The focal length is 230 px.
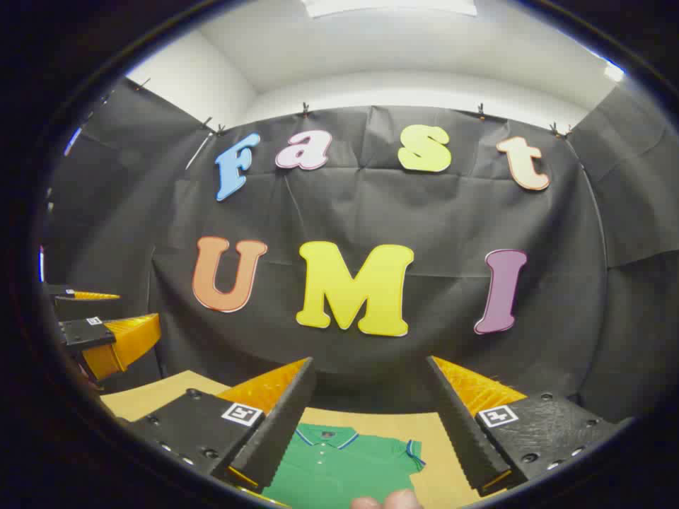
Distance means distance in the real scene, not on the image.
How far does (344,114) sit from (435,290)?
89.5 centimetres

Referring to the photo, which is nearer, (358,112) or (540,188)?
(540,188)

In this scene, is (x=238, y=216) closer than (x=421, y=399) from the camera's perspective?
No

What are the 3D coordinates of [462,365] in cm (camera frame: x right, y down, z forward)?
(38.0, 40.4, 55.5)

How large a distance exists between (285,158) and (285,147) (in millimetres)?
80

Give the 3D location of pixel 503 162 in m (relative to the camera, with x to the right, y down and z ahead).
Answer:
(0.600, -0.408, 0.617)

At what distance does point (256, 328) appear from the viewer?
0.69 metres

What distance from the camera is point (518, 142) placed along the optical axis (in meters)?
0.60

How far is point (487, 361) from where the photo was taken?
0.53 m

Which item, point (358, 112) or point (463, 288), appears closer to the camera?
point (463, 288)

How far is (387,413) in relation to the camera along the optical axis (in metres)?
0.58

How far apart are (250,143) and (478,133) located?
3.363ft

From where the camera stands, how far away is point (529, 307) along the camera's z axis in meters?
0.51

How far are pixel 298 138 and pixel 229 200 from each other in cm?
40.4

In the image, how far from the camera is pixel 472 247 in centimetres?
60.0

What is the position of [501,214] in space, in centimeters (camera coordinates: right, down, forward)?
(52.5, -15.7, 59.1)

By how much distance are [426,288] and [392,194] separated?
1.186 ft

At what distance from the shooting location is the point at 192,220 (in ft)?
2.73

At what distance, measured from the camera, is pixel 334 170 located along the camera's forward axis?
0.76m

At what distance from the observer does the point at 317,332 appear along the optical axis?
2.170 ft

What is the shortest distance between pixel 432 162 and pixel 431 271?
439mm
